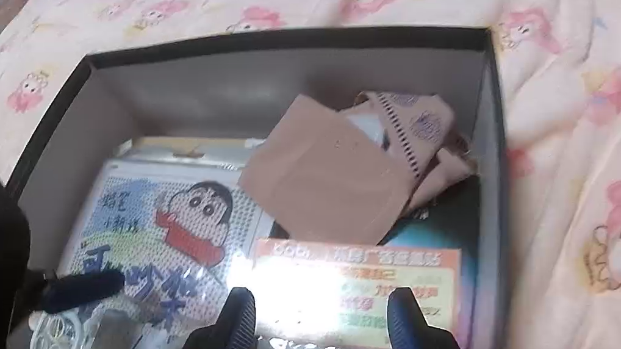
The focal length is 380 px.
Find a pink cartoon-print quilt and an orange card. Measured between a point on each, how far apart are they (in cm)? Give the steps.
Pink cartoon-print quilt: at (600, 86), depth ≈ 23.9 cm
Orange card: at (362, 282), depth ≈ 18.1 cm
Difference in the image plane ≈ 25.0 cm
Depth difference = 23.9 − 18.1 = 5.8 cm
Distance = √(difference in the image plane² + depth difference²) = √(25.0² + 5.8²) = 25.7 cm
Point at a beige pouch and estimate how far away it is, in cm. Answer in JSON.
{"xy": [326, 178], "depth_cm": 20.6}
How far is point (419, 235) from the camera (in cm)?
19.1
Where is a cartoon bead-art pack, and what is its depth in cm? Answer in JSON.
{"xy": [167, 233], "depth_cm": 22.4}
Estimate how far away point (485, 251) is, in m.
0.166
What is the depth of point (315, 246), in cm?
19.5
